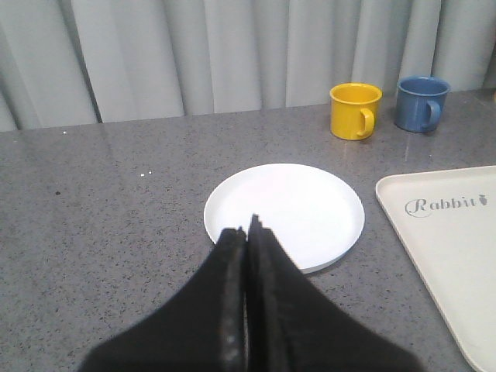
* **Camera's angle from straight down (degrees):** 53
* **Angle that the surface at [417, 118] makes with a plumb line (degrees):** 5
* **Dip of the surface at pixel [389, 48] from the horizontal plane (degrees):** 89
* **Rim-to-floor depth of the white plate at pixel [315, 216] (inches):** 0.7
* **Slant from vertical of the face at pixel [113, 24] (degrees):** 1
